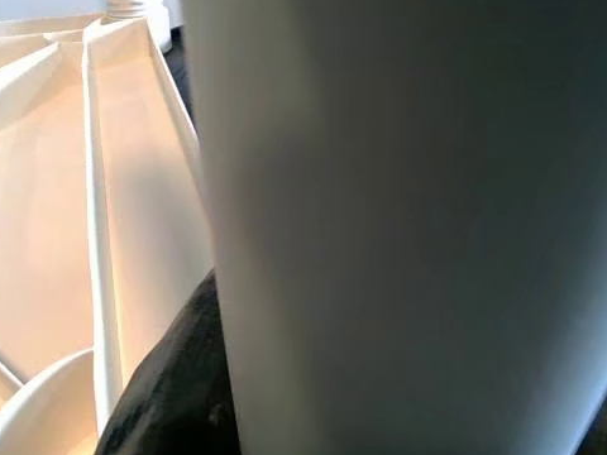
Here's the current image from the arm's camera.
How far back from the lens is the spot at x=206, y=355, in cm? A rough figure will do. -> Around 6 cm.
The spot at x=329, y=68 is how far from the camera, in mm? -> It's roughly 43 mm from the lens.
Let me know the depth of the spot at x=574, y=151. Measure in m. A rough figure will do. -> Depth: 0.04 m.
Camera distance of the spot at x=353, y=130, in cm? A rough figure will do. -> Roughly 4 cm.
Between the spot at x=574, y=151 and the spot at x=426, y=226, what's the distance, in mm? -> Close to 14 mm.
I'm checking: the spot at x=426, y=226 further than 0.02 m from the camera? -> Yes.
